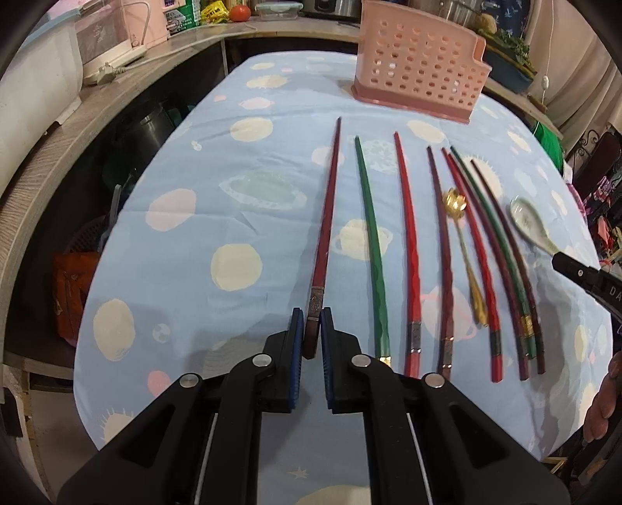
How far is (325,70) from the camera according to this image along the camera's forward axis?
1.044 ft

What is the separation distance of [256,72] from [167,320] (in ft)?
1.281

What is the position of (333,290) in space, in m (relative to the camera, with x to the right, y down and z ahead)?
(0.013, 0.024, 0.147)

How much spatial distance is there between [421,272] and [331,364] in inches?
4.28

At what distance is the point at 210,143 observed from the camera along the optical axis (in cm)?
21.1

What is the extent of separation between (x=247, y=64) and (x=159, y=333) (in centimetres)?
46.7

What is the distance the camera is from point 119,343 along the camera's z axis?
0.390 ft

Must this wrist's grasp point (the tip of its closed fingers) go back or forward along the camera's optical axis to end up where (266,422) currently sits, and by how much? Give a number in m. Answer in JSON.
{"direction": "back", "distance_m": 0.023}

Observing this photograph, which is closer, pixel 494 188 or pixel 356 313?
pixel 356 313

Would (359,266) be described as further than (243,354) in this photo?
Yes

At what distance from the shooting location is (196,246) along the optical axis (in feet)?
0.515

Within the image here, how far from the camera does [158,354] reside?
120mm

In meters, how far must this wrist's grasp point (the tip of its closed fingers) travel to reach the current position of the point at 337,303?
0.020

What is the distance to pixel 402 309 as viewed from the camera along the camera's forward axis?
14.3 cm

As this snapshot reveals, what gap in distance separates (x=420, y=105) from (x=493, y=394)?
0.336m

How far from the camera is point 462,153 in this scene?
0.225 meters

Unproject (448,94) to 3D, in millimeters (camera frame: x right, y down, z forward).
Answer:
(186, -214, 231)

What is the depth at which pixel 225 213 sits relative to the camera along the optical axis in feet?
0.559

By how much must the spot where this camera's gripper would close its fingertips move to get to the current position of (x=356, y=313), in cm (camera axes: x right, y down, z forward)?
(2.7, 0.3, 1.0)

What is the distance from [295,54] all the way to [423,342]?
54.2 cm

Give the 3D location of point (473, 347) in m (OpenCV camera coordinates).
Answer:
(0.113, 0.067, 0.130)

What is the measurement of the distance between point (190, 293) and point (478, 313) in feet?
0.659

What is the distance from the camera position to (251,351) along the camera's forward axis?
0.127 meters

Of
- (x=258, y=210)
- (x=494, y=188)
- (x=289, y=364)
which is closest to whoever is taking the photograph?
(x=289, y=364)

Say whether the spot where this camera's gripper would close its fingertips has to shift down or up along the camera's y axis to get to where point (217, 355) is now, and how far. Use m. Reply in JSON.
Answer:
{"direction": "down", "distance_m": 0.027}

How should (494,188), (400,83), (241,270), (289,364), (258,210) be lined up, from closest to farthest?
(289,364) < (241,270) < (258,210) < (494,188) < (400,83)
